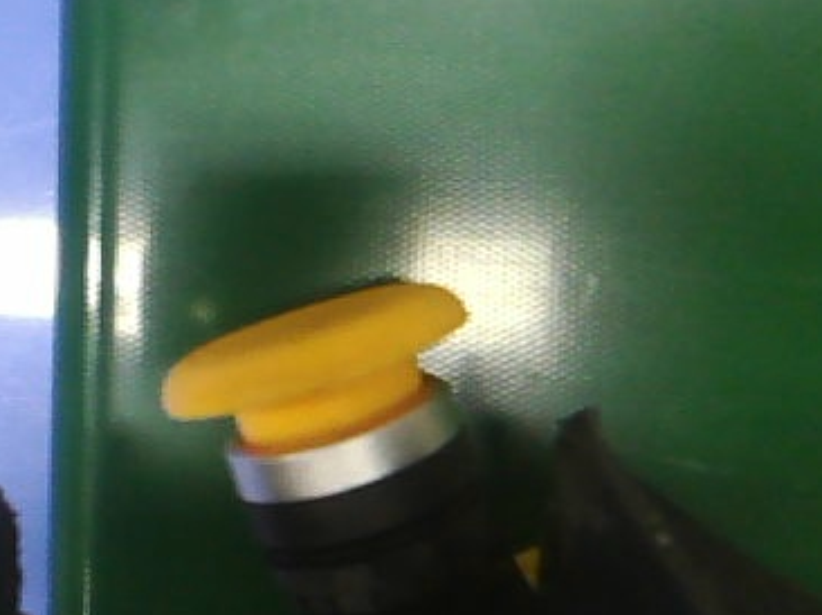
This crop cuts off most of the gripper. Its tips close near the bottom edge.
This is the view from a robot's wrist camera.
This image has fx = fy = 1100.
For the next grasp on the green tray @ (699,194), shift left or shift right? right
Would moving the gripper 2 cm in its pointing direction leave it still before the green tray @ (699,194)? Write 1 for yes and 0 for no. 1
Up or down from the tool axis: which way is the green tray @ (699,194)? up
